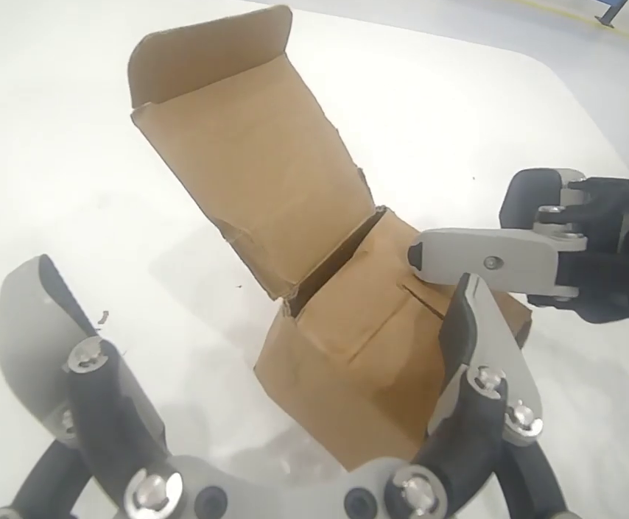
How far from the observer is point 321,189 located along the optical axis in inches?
5.65

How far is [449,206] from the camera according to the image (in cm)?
30.0

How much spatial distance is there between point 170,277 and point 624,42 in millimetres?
4175

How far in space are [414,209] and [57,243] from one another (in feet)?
0.829

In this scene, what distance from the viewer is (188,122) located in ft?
0.383

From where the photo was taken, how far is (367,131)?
326mm

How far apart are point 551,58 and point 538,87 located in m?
2.471

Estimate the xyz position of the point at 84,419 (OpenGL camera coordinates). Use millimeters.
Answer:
(-46, -32, -66)

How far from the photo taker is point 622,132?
200.8cm

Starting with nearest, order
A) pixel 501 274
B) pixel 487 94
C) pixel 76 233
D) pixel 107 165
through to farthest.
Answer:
pixel 501 274, pixel 76 233, pixel 107 165, pixel 487 94

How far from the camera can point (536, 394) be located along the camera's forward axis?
8.7cm

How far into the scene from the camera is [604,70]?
7.957ft

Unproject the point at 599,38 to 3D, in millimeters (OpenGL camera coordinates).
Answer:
(2253, 1738, -2750)

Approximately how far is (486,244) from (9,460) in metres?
0.220

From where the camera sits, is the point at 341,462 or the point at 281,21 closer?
the point at 281,21

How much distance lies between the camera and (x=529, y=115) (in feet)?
1.352

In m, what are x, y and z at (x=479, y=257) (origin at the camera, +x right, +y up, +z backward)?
(0.059, 0.001, -0.130)

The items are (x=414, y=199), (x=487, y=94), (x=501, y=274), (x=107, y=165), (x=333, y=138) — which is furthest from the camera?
(x=487, y=94)

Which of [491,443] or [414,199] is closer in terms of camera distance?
[491,443]

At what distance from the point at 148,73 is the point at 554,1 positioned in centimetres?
392.3

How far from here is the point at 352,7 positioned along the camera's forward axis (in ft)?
6.722

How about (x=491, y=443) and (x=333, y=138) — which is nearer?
(x=491, y=443)

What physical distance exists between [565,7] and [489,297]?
3.977 meters
